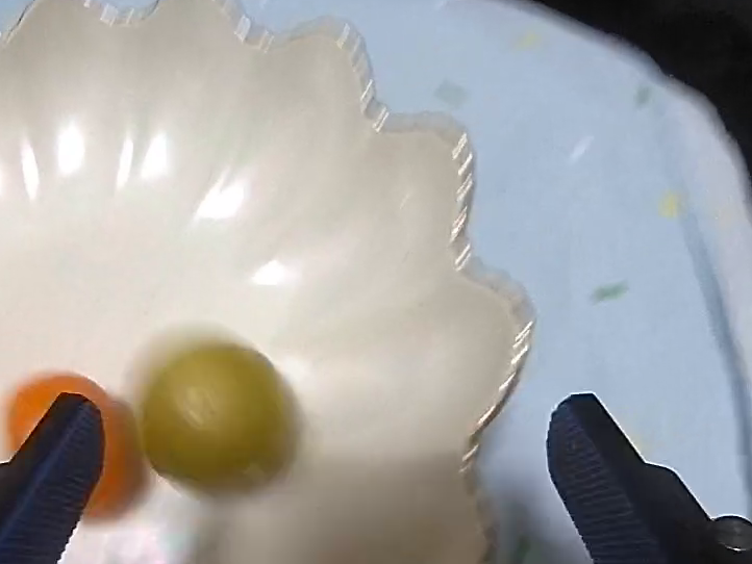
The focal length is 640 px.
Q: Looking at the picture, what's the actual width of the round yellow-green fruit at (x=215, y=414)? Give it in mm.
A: approx. 46 millimetres
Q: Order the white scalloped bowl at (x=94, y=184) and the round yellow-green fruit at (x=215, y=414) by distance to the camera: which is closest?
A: the round yellow-green fruit
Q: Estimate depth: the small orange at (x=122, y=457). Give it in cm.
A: approx. 17.9 centimetres
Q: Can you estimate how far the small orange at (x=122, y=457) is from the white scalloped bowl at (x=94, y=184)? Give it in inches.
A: approx. 4.7 inches
